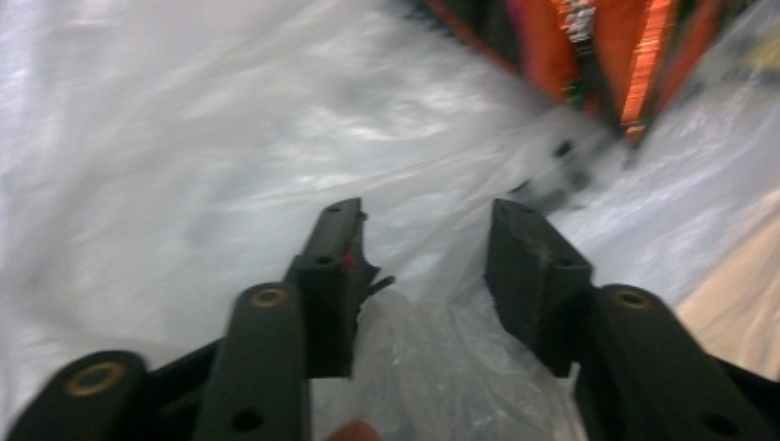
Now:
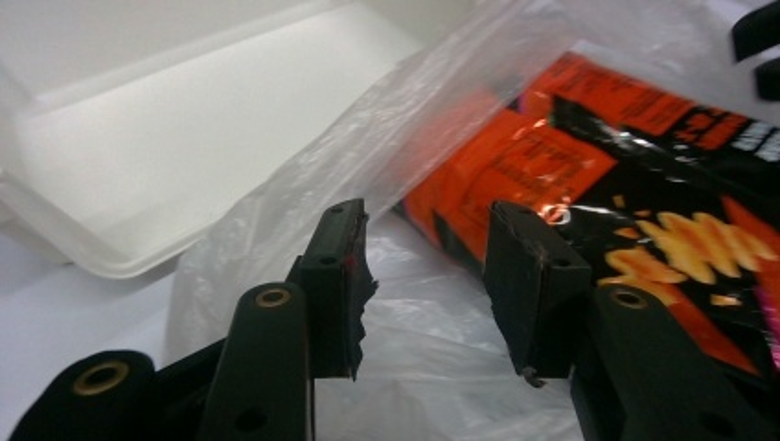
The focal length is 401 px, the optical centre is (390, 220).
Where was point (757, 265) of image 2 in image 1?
out of view
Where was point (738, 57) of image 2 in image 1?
out of view
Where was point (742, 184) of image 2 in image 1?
out of view
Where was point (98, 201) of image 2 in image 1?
out of view
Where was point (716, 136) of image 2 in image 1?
moved
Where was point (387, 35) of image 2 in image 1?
out of view
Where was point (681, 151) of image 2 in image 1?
out of view
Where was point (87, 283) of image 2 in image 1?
out of view
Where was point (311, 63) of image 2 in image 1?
out of view
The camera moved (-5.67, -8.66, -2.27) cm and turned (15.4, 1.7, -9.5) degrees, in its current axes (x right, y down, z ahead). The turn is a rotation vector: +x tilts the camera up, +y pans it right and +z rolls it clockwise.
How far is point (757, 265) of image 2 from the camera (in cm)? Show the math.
Match in image 1: out of view, so can't triangulate
Estimated depth: about 12.6 cm
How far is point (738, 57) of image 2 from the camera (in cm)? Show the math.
Match in image 1: out of view, so can't triangulate
Estimated depth: about 20.9 cm
